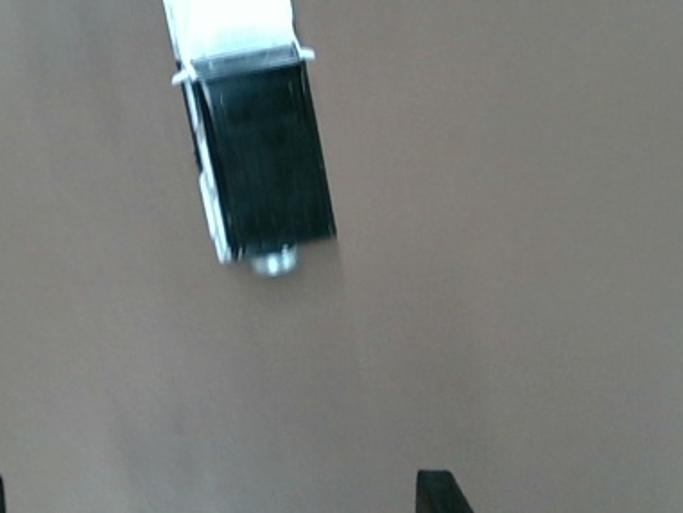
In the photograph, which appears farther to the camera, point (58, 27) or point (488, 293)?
point (488, 293)

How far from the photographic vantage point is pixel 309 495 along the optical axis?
341 mm

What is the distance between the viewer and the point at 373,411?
0.341 meters

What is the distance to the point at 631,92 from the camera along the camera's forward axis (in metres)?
0.347

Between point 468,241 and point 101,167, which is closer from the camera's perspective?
point 101,167

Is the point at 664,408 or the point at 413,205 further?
the point at 664,408

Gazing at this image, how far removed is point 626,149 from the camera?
35.1cm

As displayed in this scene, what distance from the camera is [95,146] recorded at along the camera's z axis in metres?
0.290

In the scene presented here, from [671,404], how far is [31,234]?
32.7 cm

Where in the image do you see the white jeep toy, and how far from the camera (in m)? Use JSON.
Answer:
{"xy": [246, 103], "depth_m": 0.258}

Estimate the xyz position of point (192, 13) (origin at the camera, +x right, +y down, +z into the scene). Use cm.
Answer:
(-5.8, -9.5, 26.3)

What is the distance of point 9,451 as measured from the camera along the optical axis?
0.992 feet

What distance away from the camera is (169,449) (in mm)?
320

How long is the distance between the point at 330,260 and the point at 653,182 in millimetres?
165

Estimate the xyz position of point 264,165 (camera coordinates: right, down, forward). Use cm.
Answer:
(-3.0, -3.5, 26.4)

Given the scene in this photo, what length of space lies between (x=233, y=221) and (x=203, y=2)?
8.7cm

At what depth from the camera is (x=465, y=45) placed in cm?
32.3

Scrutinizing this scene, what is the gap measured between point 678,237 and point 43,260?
306mm
